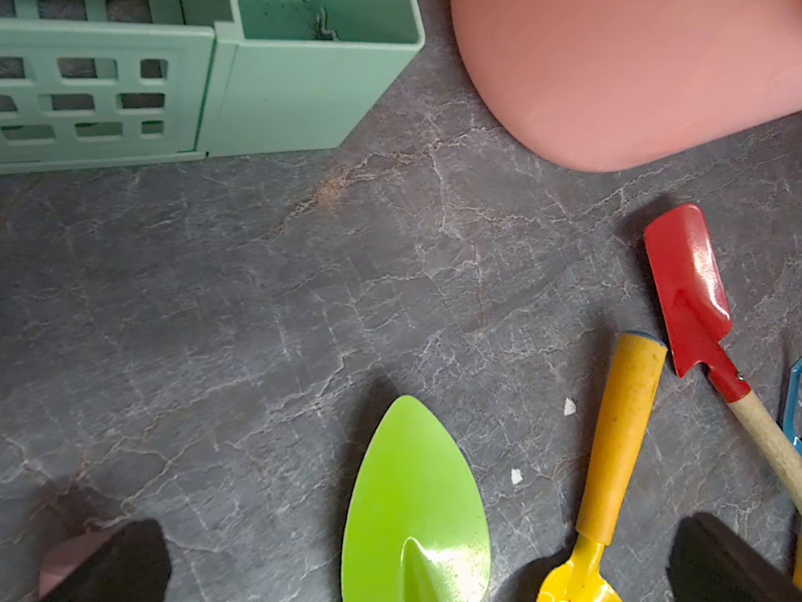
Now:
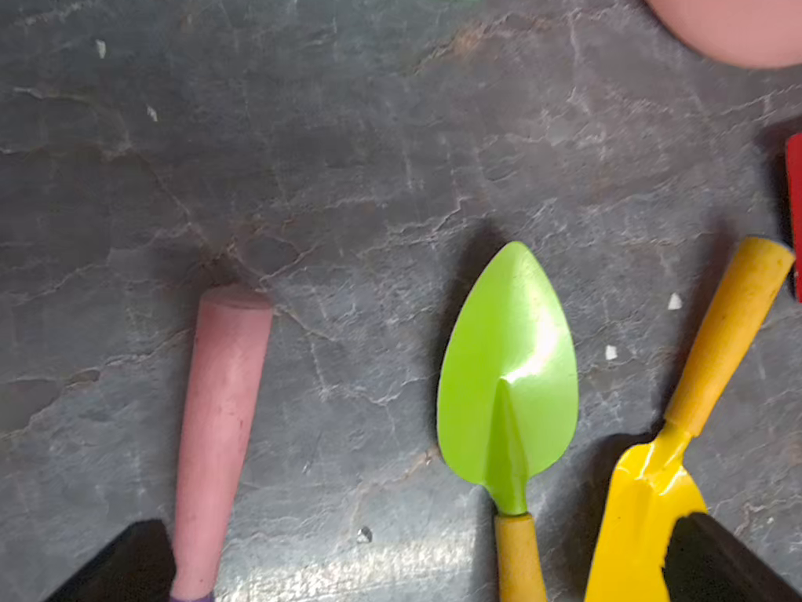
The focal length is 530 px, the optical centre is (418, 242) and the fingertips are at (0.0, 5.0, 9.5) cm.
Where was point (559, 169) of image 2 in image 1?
[440, 300]
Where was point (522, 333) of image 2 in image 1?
[422, 486]
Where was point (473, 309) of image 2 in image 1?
[369, 475]
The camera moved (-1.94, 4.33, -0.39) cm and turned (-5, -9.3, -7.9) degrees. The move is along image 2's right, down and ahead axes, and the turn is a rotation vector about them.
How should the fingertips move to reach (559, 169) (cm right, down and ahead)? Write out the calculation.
Same point in image 1: (440, 300)
Lens distortion: small, but non-square pixels can throw off triangulation
Estimated depth ≈ 26.8 cm
Right of the camera ≈ 7.1 cm
Down from the camera ≈ -3.5 cm
From the fingertips = (right, down, depth) − fingertips = (7.1, -3.5, 26.8) − (0.0, 5.0, 9.5) = (7.1, -8.5, 17.3) cm
Between the fingers? no
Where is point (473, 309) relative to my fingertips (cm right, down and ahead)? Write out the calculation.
Same point in image 1: (369, 475)
Lens distortion: small, but non-square pixels can throw off triangulation
Estimated depth ≈ 23.2 cm
Right of the camera ≈ 2.4 cm
Down from the camera ≈ 2.7 cm
From the fingertips = (right, down, depth) − fingertips = (2.4, 2.7, 23.2) − (0.0, 5.0, 9.5) = (2.4, -2.3, 13.7) cm
Between the fingers? no
